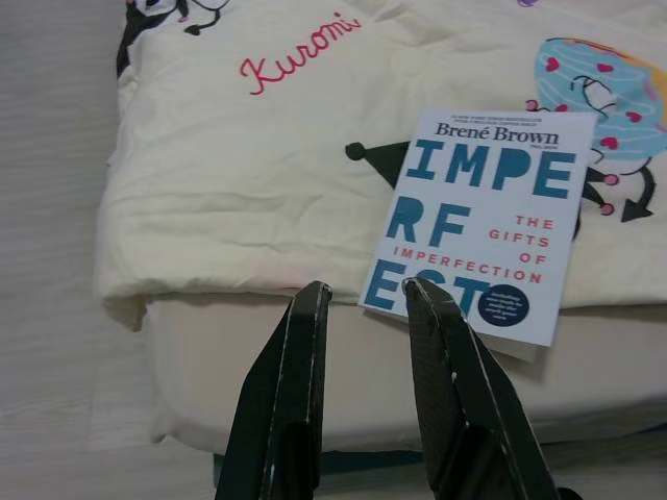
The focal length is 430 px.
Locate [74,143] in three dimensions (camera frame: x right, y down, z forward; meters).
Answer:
(-0.588, -0.229, 0.946)

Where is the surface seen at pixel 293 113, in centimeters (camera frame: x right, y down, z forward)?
(-3.9, -12.0, 38.3)

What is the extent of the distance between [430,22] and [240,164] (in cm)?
22.6

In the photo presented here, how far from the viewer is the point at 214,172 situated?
366 millimetres

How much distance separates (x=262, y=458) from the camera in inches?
2.39

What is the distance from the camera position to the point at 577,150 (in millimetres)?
323

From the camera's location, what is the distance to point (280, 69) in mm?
406

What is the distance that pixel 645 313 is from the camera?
1.104ft

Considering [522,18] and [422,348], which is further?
[522,18]

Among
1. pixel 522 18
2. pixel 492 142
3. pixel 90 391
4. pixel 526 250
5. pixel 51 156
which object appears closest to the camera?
pixel 526 250

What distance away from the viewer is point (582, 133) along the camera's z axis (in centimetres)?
32.5

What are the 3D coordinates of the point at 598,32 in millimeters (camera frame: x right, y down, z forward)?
(251, -203, 402)

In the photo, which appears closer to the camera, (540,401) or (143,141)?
(540,401)

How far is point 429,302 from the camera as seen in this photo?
91 millimetres

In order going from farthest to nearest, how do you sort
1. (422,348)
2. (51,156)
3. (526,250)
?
(51,156) → (526,250) → (422,348)

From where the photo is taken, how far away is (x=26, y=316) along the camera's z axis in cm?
81.2

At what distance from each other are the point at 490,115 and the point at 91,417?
0.751 m

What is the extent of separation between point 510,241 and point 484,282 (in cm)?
3.8

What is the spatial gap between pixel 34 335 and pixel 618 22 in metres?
1.011

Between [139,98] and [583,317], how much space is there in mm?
454

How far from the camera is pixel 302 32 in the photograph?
419 millimetres

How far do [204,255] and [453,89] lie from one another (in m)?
0.262
